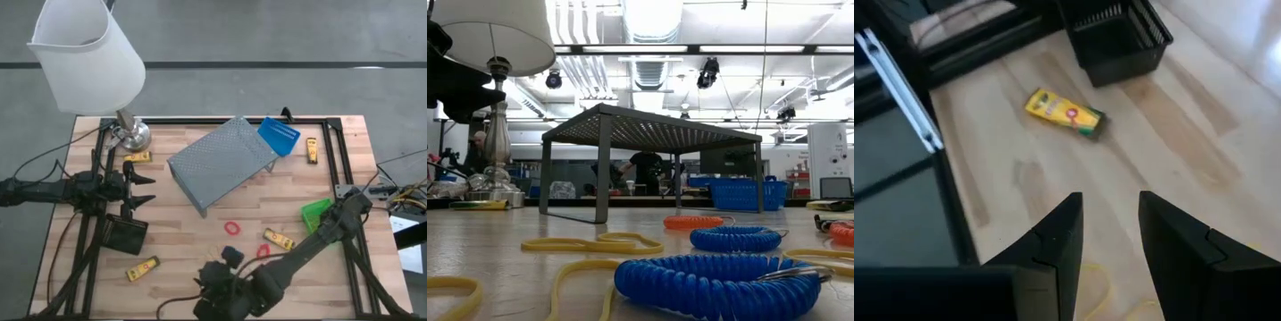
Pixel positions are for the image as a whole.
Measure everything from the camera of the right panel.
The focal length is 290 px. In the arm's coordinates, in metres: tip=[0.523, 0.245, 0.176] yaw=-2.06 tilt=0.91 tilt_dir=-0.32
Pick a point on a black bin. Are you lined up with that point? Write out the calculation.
Black bin: pixel (1116, 40)
Going straight down, the gripper lands at: (1143, 280)
Error right in the picture ≈ -0.010 m
Error up in the picture ≈ 0.322 m
Picture right, in the arm's axes = (cos(yaw), sin(yaw)) = (cos(-2.06), sin(-2.06)) = (-0.470, -0.883)
Picture up, in the arm's axes = (-sin(yaw), cos(yaw)) = (0.883, -0.470)
Move = error right × picture right + error up × picture up = -0.010 × (-0.470, -0.883) + 0.322 × (0.883, -0.470) = (0.289, -0.143) m
New position = tip + move = (0.523, 0.245) + (0.289, -0.143) = (0.812, 0.102) m
Distance to move = √(0.289² + (-0.143)²) = 0.322 m
Lined up (within 0.02 m)? 0.322 ≥ 0.02, so no
